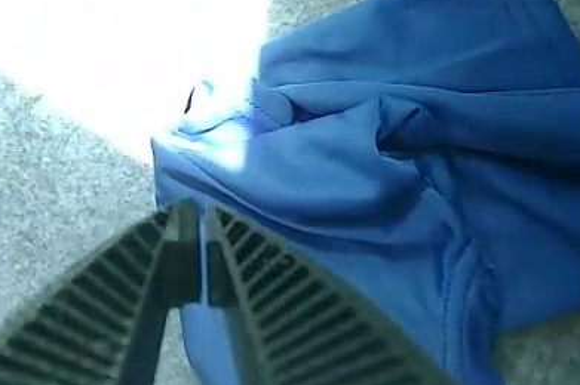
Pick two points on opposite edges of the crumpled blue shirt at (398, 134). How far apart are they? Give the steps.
Real span ≈ 15.1 cm
Endpoints: (333, 13), (501, 328)
Apparent span = sqrt((501 - 333)^2 + (328 - 13)^2) = 357 px
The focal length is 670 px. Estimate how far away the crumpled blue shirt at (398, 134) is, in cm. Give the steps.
Depth = focal length * real span / apparent span = 670 * 15.1 / 357 = 28.3 cm
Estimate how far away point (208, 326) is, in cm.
27.6
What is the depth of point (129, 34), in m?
0.33
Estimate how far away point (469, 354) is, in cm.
26.0
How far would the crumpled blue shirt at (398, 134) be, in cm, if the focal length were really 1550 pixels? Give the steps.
Depth = focal length * real span / apparent span = 1550 * 15.1 / 357 = 65.6 cm
